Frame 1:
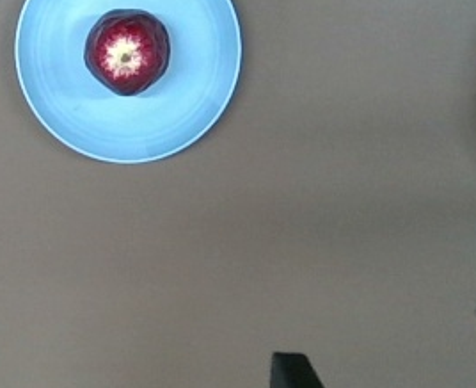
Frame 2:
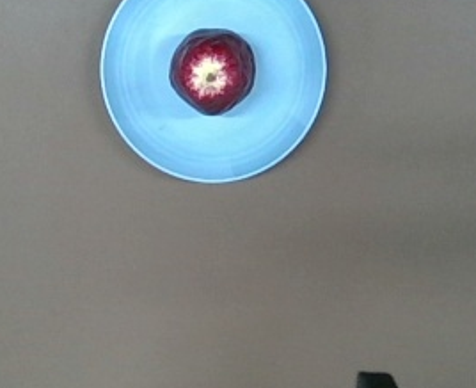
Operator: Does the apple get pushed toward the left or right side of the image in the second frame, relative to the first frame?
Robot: Right
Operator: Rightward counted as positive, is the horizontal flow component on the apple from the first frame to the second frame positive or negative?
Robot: Positive
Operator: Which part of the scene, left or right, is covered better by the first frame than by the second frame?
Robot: Right
